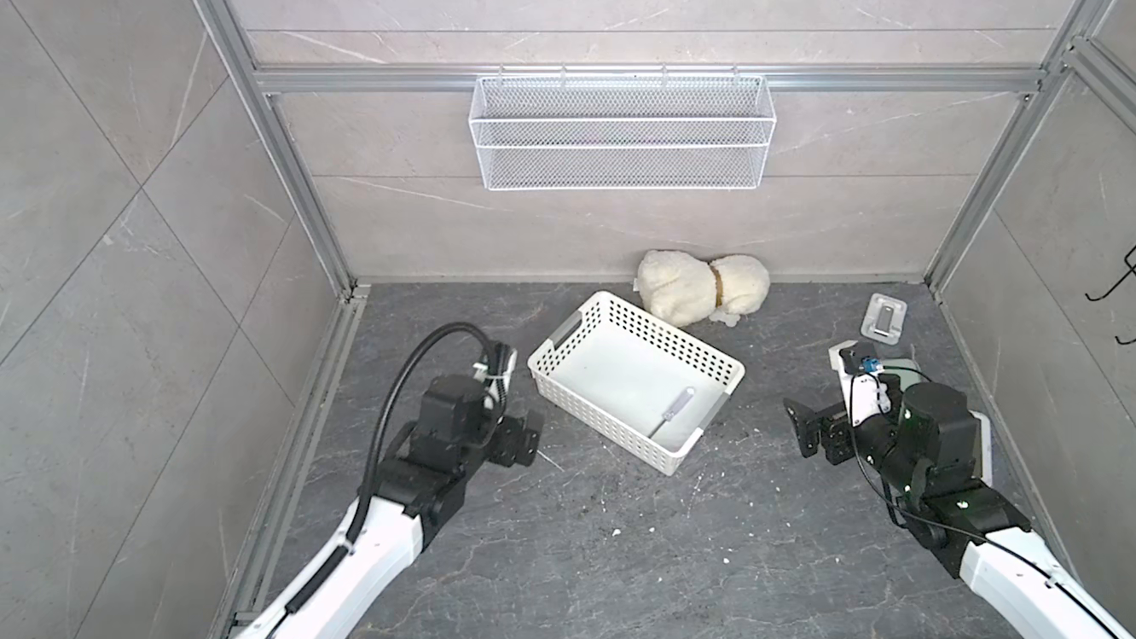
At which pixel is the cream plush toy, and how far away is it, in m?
(681, 288), 1.088 m
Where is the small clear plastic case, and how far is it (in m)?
(885, 313), 1.162 m
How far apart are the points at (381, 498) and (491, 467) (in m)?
0.42
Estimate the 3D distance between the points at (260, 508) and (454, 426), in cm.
57.0
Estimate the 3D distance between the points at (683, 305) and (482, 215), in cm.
41.2
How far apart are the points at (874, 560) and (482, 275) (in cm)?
86.6
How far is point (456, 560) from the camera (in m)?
0.89
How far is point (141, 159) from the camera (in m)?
0.74
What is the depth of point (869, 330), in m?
1.14
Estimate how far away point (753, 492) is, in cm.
95.3
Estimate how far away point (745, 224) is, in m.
1.19
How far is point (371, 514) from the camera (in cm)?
54.7
